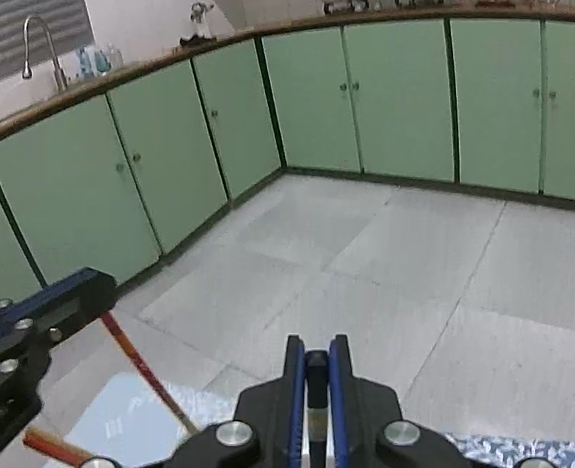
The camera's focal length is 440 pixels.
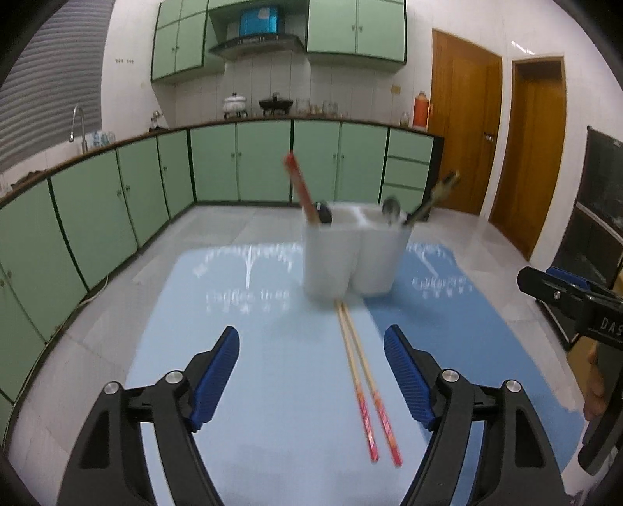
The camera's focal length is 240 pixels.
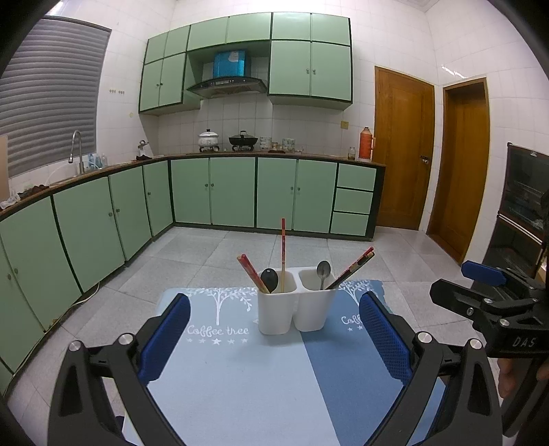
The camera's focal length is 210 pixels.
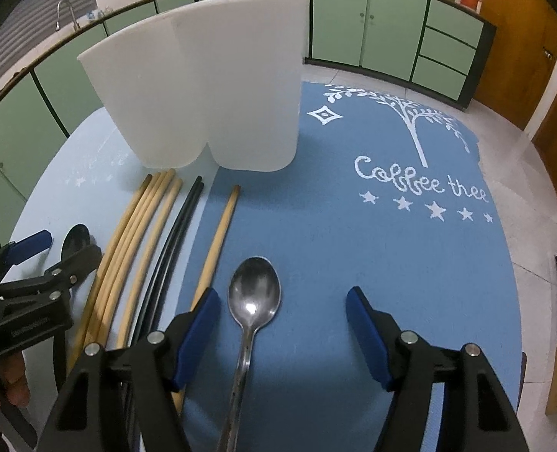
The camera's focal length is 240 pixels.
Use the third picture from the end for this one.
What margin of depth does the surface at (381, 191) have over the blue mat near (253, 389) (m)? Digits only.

1.58

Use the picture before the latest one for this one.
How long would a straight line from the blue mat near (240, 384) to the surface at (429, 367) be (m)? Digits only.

0.33

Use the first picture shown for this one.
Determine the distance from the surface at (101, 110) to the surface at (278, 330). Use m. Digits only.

0.96

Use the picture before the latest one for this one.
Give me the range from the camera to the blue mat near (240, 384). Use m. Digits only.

0.29

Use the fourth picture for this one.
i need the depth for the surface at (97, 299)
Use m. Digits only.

0.12

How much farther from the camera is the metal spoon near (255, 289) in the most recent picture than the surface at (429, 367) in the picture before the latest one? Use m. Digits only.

0.07

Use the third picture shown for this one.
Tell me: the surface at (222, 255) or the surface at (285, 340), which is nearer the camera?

surface at (285, 340)

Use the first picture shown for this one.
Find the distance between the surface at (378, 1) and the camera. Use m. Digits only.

2.02

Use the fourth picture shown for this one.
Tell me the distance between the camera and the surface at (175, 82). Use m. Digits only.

0.11

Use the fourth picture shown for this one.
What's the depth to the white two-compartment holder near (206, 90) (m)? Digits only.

0.11

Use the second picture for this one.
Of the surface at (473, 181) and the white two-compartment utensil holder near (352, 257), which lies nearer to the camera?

white two-compartment utensil holder near (352, 257)

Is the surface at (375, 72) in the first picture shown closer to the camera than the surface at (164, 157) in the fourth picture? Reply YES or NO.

NO.

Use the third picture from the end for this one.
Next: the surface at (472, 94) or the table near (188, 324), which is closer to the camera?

table near (188, 324)

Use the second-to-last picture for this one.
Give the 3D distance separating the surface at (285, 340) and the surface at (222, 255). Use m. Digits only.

1.37

